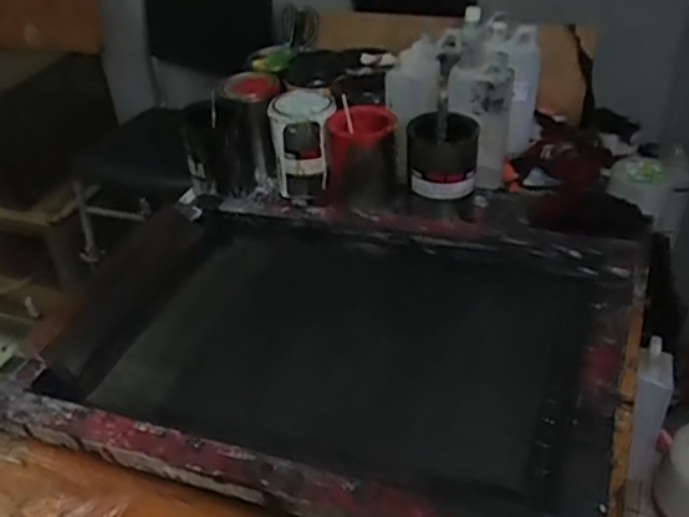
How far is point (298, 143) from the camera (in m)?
1.111
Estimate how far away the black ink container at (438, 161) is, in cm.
105.9
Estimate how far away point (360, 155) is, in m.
1.081
